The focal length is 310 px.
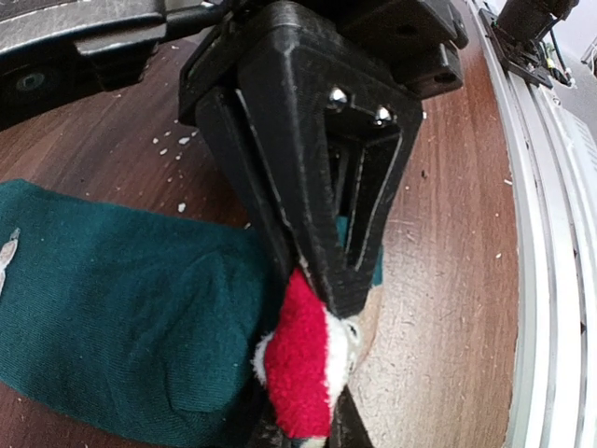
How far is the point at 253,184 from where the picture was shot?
0.088m

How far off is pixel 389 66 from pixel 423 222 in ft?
0.252

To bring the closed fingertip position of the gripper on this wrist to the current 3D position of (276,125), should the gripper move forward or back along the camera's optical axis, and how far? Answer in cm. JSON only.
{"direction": "back", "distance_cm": 2.2}

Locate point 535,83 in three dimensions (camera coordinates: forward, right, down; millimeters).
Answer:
(249, 246, -160)

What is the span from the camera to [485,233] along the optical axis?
144mm

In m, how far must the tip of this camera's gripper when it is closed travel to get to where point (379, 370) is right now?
0.029

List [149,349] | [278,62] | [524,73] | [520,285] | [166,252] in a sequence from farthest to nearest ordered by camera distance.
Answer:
1. [524,73]
2. [520,285]
3. [166,252]
4. [149,349]
5. [278,62]

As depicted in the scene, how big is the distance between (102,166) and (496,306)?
20.2cm

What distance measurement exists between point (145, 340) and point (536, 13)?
1.456 feet

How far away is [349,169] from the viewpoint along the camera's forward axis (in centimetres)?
10.1

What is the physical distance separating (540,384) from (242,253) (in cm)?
14.9

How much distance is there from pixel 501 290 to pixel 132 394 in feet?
0.525

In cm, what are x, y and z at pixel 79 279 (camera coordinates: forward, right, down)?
(9.8, -8.7, 1.8)

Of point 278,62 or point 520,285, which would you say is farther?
point 520,285

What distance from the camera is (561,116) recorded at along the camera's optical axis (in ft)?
0.747

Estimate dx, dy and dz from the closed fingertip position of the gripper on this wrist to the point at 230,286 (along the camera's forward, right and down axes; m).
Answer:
(0.009, -0.027, -0.034)

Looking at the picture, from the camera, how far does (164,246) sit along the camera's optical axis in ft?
0.370

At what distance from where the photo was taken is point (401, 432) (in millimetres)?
96

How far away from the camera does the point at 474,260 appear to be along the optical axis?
0.135 m

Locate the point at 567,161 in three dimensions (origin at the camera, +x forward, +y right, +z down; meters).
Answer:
(0.192, 0.214, -0.058)

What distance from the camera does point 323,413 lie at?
0.220ft

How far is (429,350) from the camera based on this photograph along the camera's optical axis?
0.370ft

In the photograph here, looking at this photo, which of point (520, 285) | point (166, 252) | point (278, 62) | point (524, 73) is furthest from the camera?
point (524, 73)

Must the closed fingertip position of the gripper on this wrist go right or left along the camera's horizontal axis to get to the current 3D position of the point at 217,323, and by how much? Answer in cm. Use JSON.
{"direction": "left", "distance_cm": 3.0}

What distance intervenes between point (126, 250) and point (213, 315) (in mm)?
46

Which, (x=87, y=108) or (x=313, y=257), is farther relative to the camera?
(x=87, y=108)

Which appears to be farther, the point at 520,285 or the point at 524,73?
the point at 524,73
